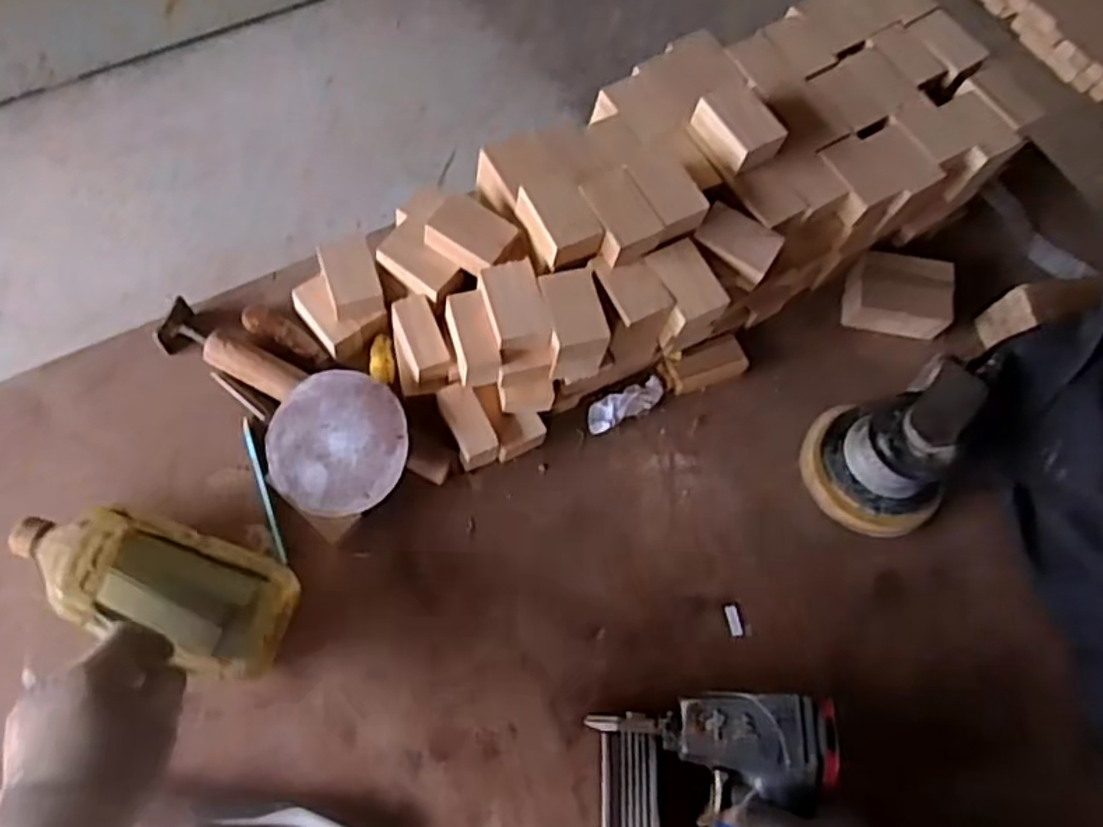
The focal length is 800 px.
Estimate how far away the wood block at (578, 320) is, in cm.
62.7
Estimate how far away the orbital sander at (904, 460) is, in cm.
65.2
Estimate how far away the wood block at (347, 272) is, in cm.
66.7
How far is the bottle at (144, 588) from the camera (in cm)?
59.6
